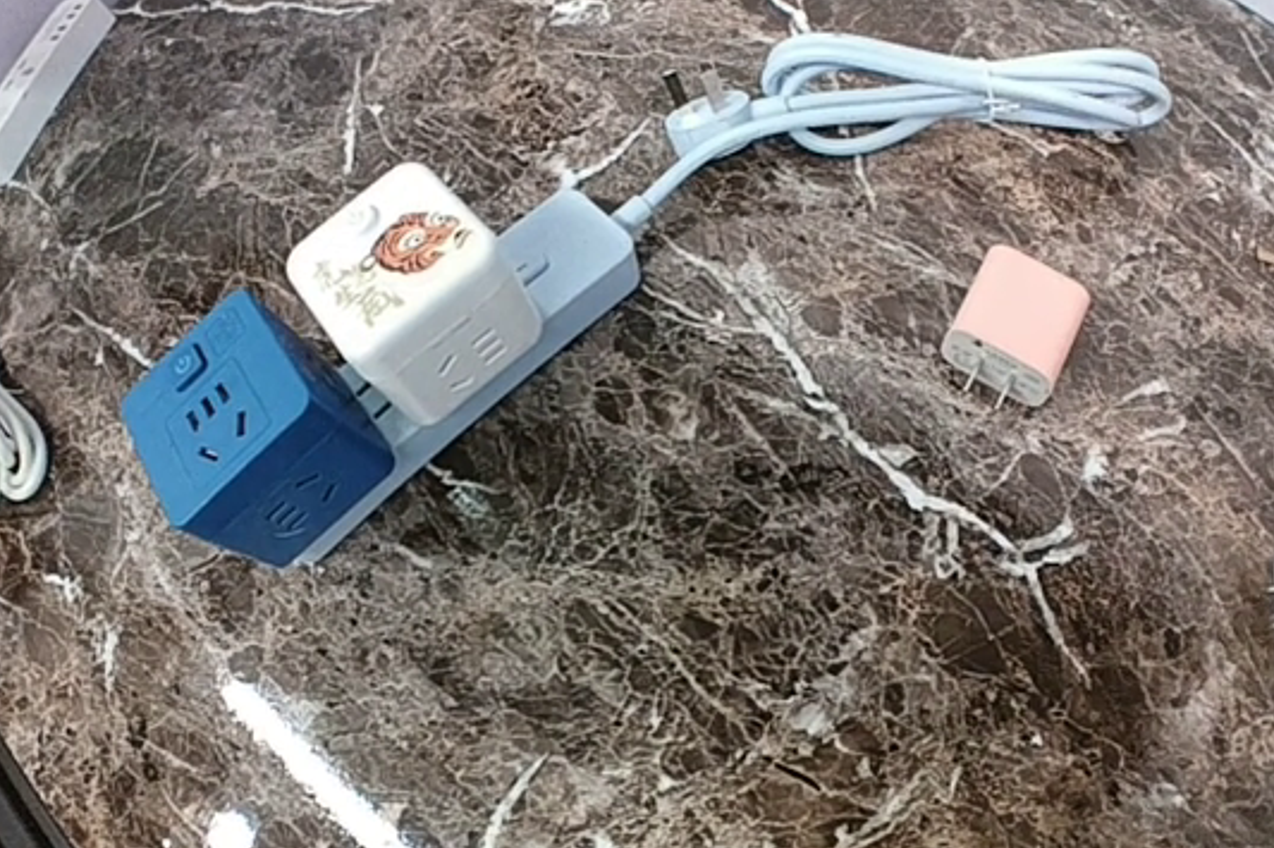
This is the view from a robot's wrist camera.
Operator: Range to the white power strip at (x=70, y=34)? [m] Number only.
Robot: 0.416
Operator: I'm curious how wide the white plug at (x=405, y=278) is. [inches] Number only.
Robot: 2.2
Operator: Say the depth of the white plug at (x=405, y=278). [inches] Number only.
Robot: 8.8
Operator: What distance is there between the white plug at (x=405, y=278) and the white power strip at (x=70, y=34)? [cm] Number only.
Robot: 47.5
